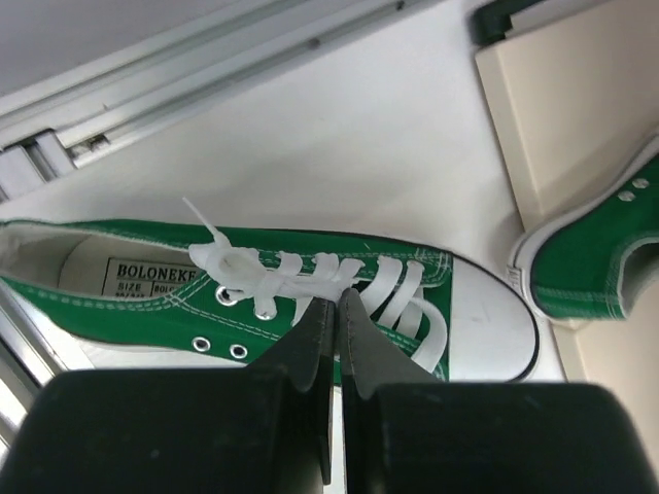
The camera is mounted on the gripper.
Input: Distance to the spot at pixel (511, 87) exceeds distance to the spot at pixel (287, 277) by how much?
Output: 4.5 inches.
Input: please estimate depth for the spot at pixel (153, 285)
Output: 8.0 inches.
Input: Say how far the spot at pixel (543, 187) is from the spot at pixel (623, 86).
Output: 4.2 inches.
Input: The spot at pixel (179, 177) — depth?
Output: 9.6 inches.
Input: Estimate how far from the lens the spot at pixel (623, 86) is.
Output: 12.2 inches.
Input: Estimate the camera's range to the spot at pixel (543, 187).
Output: 11.6 inches.
